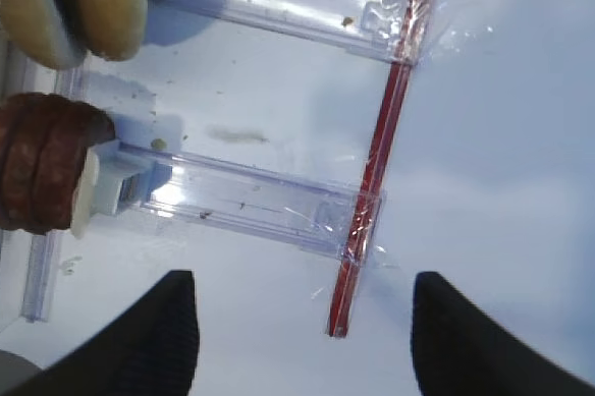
- Exercise: find the lateral displacement from the fingertips to the meat patties.
- Left 0.112 m
- What's the approach distance from the fingertips to the meat patties?
- Roughly 0.096 m
